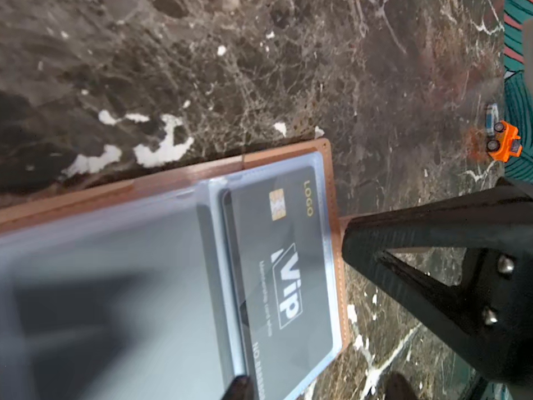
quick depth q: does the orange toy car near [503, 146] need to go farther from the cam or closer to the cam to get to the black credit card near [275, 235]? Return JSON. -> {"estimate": "closer"}
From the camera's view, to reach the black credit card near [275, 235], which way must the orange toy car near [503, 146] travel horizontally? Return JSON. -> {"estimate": "left"}
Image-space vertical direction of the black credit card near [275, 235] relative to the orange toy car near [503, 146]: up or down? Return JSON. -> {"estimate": "down"}
